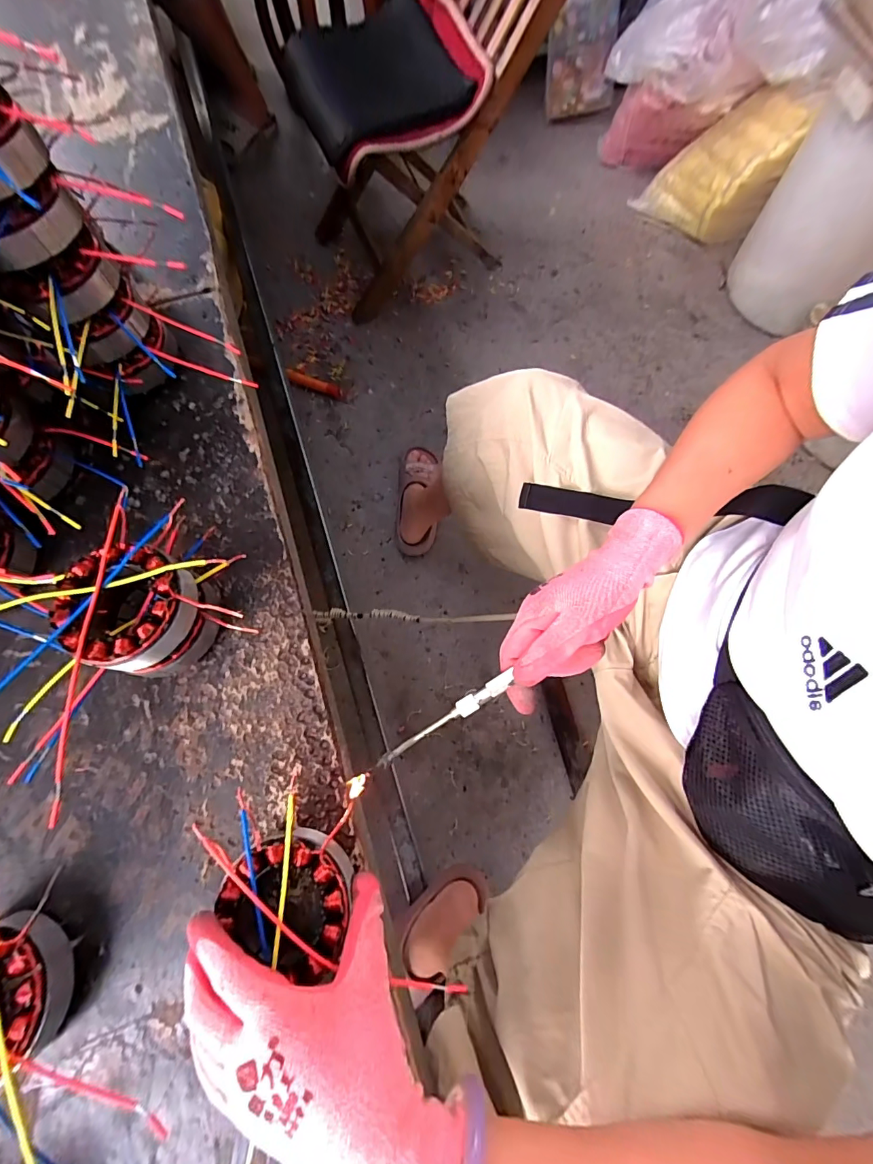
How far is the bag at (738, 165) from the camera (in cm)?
108.5
